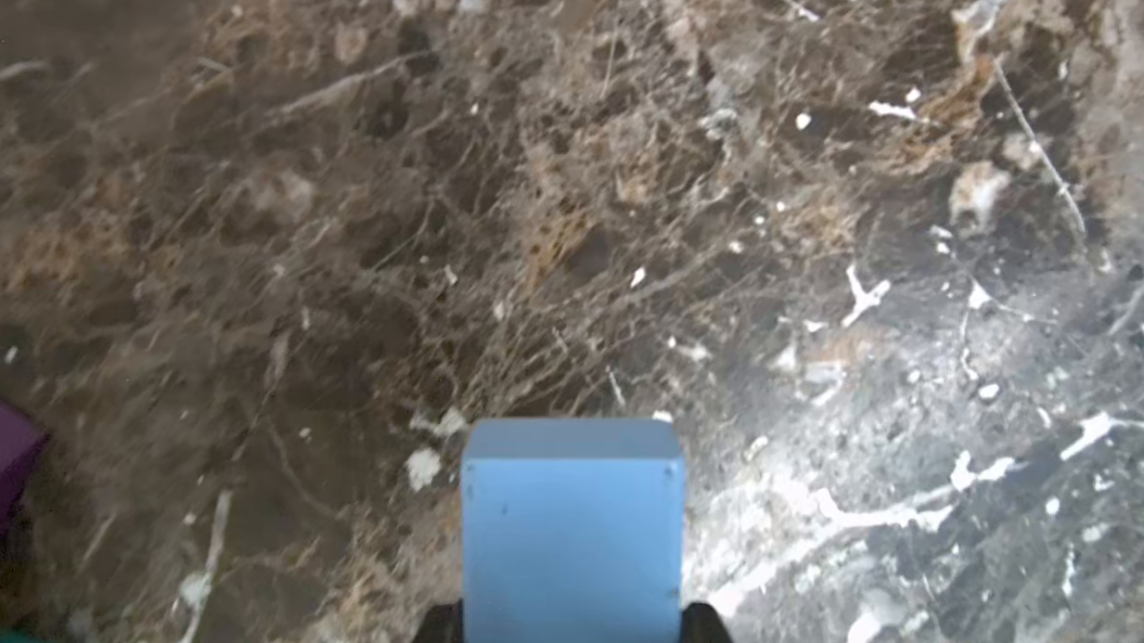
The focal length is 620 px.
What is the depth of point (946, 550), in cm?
15.1
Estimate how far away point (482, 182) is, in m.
0.15
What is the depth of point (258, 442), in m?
0.15
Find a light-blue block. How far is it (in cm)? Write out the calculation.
Position in the image: (572, 488)
Endpoints: (465, 630), (678, 630)
Size in the image = 678 − 465 = 213 px
True size ≈ 2.8 cm
Depth = focal length × true size ÷ size in the image = 620 × 2.8 ÷ 213 = 8.2 cm
